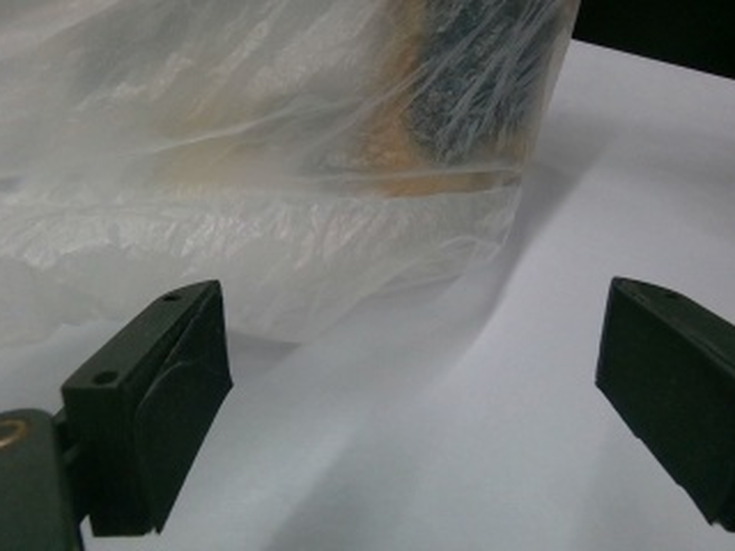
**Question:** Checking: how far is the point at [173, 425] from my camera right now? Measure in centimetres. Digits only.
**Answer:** 7.4

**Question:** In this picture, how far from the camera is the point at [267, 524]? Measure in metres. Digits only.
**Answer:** 0.143

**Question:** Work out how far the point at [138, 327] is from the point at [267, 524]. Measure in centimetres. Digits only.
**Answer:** 9.2

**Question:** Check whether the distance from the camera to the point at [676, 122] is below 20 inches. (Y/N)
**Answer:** Y

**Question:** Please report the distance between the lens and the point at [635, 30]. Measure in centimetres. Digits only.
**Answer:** 56.3

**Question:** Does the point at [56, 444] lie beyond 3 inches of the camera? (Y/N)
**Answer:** N

